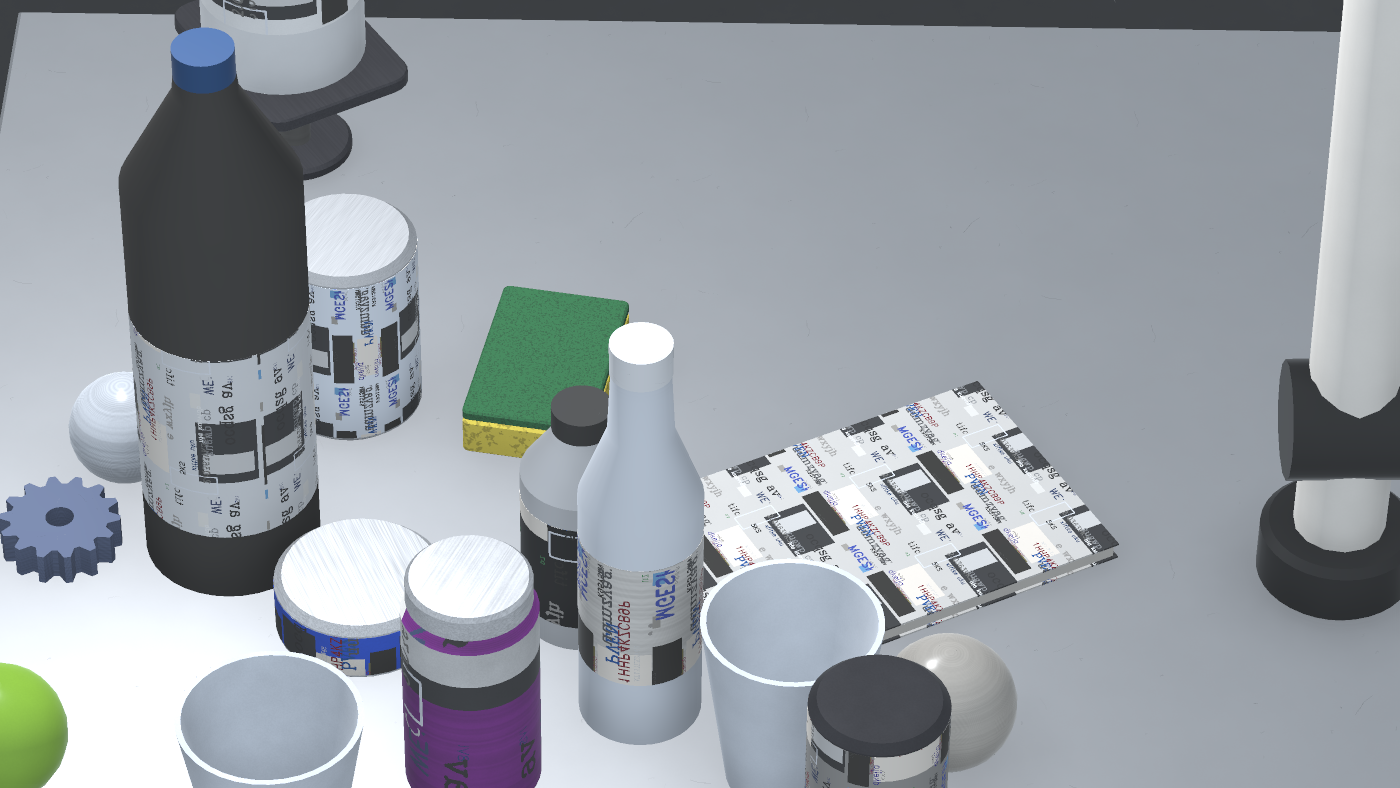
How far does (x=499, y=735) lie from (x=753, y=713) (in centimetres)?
12.0

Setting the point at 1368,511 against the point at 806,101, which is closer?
the point at 1368,511

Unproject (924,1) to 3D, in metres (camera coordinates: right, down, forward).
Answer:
(0.182, -0.318, 4.385)

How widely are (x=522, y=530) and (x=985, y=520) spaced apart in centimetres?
24.6

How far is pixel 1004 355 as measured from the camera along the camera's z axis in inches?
111.93

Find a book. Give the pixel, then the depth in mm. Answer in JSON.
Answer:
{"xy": [909, 511], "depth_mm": 2737}

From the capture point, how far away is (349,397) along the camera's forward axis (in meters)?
2.76

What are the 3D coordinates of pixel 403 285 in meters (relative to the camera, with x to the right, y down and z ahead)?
(-0.150, -0.055, 2.735)

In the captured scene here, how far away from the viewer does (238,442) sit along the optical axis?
8.637 ft

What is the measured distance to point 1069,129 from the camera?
9.800ft

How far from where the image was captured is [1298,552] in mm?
2679

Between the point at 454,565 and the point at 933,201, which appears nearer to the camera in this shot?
the point at 454,565

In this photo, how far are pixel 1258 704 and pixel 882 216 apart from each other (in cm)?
41.3

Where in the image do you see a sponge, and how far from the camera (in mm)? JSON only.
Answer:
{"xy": [536, 364], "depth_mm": 2791}

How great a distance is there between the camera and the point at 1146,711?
2.64 meters

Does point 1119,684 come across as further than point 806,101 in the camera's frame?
No

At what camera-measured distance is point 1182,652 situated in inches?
105.33

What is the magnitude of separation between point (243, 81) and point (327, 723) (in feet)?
1.51

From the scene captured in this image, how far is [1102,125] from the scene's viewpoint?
2990mm
